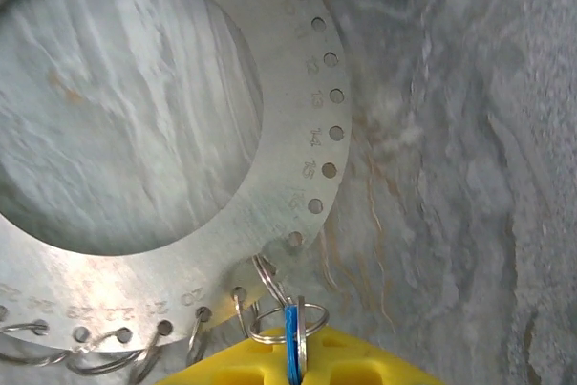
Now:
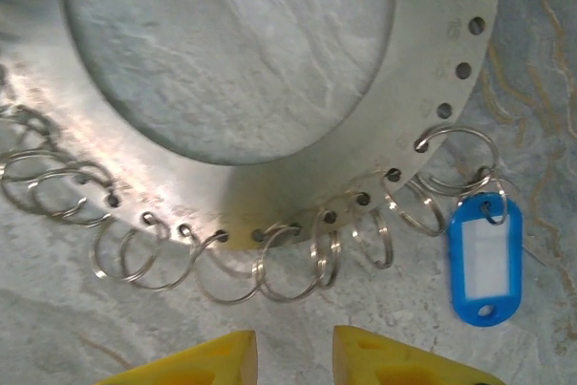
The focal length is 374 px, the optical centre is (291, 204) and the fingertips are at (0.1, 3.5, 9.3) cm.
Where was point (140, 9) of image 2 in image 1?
[50, 116]
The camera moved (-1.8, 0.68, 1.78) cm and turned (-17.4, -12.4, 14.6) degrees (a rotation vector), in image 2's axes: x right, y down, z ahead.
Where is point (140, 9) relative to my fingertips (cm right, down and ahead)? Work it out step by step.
Same point in image 1: (50, 116)
Lens distortion: small
Without the rotation = (50, 116) rotated by (17.4, 12.4, -14.6) degrees = (108, 59)
Disparity in y = 59 - 9 = 50 px
Pixels from centre = 59 - 204 = -145 px
Depth = (focal length * move down - pixels from centre * move ahead) / disparity = (374 * 0.68 - (-145) * 1.78) / 50 = (254.32 - (-258.1)) / 50 = 512.42 / 50 = 10.2 cm
Right of the camera = (x - centre x) * depth / focal length = (140 - 291) * 10.2 / 374 = -4.1 cm
Down from the camera = (y - centre y) * depth / focal length = (9 - 204) * 10.2 / 374 = -5.3 cm
From the fingertips = (right, down, depth) - fingertips = (-4.1, -5.3, 10.2) - (0.1, 3.5, 9.3) = (-4.2, -8.8, 0.9) cm
Between the fingers? no
